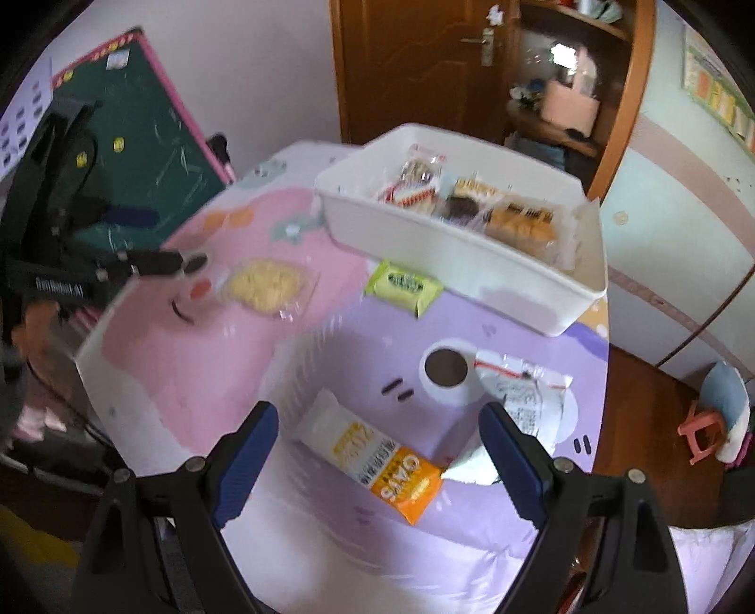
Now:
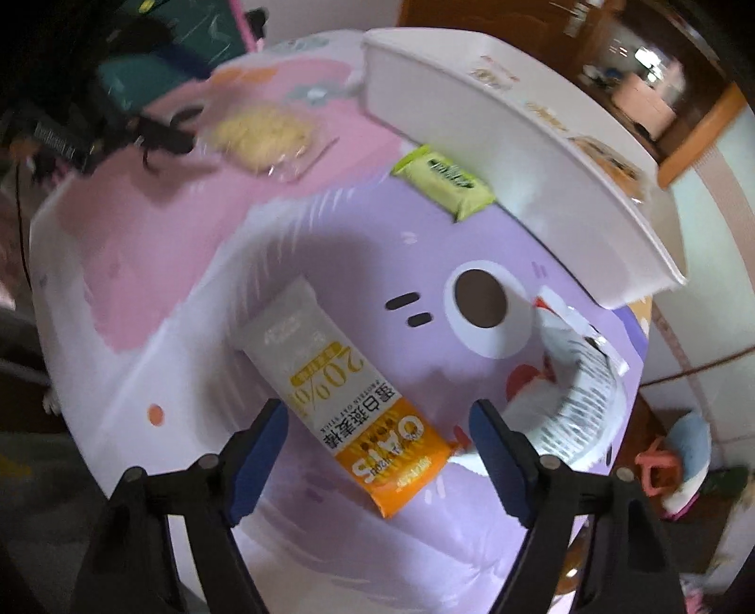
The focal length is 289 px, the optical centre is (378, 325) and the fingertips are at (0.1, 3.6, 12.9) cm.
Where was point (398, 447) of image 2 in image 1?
[405, 475]
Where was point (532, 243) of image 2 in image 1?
[479, 311]
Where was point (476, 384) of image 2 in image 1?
[455, 425]
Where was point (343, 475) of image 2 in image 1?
[378, 502]
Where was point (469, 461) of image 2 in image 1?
[458, 475]
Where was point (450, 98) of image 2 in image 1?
[388, 223]
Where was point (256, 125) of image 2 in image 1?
[260, 281]
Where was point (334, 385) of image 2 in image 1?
[359, 448]
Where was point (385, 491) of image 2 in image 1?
[406, 505]
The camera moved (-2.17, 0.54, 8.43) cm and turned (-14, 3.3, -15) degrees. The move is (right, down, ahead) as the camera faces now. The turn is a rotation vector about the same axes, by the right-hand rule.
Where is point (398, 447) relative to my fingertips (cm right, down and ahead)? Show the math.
Match in image 1: (405, 475)
Lens distortion: too large to triangulate
Estimated depth ≈ 12.1 cm
Right of the camera ≈ 0.9 cm
Down from the camera ≈ 5.4 cm
Offset = (right, down, depth) − fingertips = (0.9, 5.4, 12.1) − (0.1, 3.6, 12.9) = (0.8, 1.8, -0.8) cm
Between the fingers? maybe
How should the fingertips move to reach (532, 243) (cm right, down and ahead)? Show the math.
Match in image 1: (479, 311)
Lens distortion: too large to triangulate
Estimated depth ≈ 18.7 cm
Right of the camera ≈ 11.4 cm
Down from the camera ≈ -6.0 cm
Offset = (right, down, depth) − fingertips = (11.4, -6.0, 18.7) − (0.1, 3.6, 12.9) = (11.3, -9.6, 5.8) cm
Between the fingers? no
